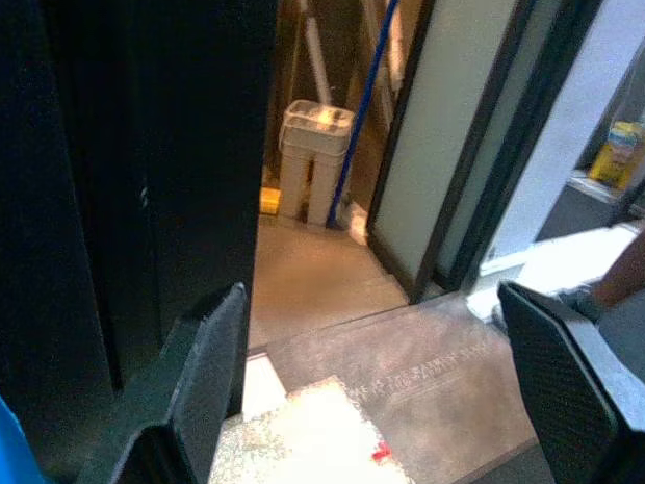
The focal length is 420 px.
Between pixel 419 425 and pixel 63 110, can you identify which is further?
pixel 419 425

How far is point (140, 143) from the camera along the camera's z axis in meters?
0.298

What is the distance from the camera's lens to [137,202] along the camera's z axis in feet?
1.054

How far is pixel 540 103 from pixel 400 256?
0.482 meters

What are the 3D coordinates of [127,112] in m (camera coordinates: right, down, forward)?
(-0.131, -0.087, 0.281)

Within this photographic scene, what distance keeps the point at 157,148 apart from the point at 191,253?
10.3 centimetres

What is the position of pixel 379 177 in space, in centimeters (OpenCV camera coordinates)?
(15.8, -18.0, 117.0)

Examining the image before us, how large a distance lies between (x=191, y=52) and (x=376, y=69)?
3.039ft

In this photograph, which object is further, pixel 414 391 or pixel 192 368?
pixel 414 391

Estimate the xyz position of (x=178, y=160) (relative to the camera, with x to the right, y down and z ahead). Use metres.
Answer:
(-0.110, -0.062, 0.320)

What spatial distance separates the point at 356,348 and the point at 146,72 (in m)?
0.743

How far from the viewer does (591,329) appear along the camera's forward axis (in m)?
0.083

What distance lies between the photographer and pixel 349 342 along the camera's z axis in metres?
0.915

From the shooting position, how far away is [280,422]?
49.8 centimetres

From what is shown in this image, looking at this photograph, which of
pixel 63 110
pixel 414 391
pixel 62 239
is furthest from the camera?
pixel 414 391

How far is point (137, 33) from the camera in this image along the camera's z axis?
0.257m

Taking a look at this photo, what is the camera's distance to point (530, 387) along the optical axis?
9.2 cm

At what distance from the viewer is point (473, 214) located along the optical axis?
0.998 m

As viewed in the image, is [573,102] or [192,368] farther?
[573,102]

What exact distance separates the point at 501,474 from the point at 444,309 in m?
0.405

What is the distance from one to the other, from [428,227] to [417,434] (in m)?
0.464

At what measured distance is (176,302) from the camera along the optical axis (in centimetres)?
39.2

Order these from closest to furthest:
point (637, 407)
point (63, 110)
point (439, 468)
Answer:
point (637, 407) → point (63, 110) → point (439, 468)
